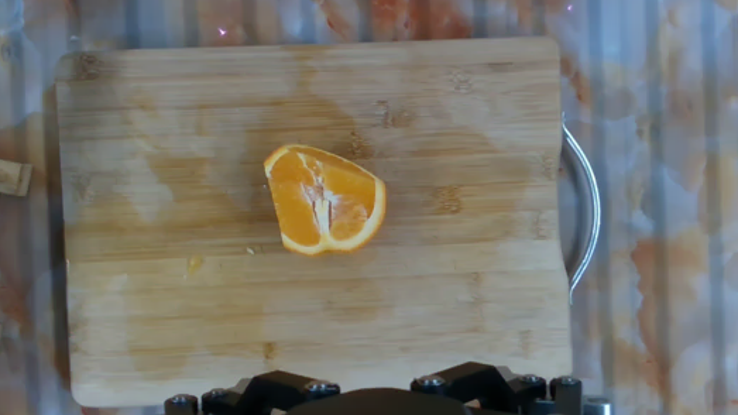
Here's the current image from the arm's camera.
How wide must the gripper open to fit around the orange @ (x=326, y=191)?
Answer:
That'd be about 6.8 centimetres.
